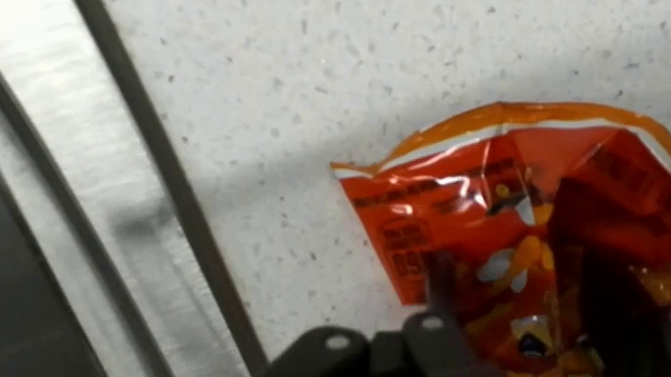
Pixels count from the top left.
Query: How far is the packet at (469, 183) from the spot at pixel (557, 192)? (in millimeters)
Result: The spot at pixel (557, 192) lies at a distance from the packet at (469, 183) of about 23 millimetres.
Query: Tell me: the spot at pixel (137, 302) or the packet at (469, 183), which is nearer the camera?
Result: From the camera's viewpoint, the closer of the spot at pixel (137, 302) and the packet at (469, 183) is the packet at (469, 183).
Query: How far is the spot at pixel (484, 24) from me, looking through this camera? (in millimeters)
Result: From where the picture was taken, the spot at pixel (484, 24) is about 186 millimetres away.
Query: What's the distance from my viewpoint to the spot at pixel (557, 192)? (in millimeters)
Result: Relative to the camera, the spot at pixel (557, 192) sits at a depth of 152 millimetres.
